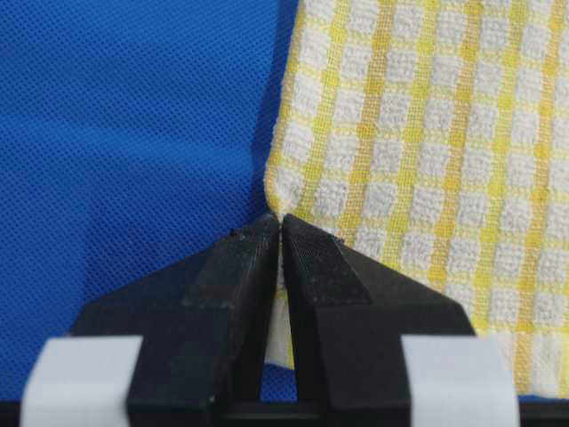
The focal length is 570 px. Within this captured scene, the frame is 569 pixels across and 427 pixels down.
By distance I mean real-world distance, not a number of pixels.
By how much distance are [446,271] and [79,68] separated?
4.79 inches

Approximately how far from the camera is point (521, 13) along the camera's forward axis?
0.560ft

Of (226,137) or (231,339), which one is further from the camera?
(226,137)

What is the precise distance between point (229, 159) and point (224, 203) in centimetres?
1.3

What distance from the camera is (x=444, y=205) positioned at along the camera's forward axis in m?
0.165

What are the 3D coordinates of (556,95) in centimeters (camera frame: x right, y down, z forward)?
(8.6, -3.5, 17.1)

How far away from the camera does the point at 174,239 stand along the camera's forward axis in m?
0.160

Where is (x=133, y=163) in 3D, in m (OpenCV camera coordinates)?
(-0.040, -0.013, 0.161)

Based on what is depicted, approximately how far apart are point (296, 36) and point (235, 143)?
3.5 centimetres

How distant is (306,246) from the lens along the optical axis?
126 millimetres

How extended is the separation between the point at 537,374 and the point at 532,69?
0.297 feet

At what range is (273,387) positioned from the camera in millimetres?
161

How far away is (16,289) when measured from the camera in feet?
0.514

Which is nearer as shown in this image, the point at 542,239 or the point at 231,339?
the point at 231,339

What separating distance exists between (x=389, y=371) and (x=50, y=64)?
13.6 centimetres

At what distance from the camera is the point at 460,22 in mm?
169

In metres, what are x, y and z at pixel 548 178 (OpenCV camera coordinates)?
(0.082, -0.009, 0.168)

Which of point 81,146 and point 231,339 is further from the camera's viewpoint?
point 81,146

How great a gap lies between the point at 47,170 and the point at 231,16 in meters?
0.070

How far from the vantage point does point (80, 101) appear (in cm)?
16.2

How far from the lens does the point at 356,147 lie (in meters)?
0.163
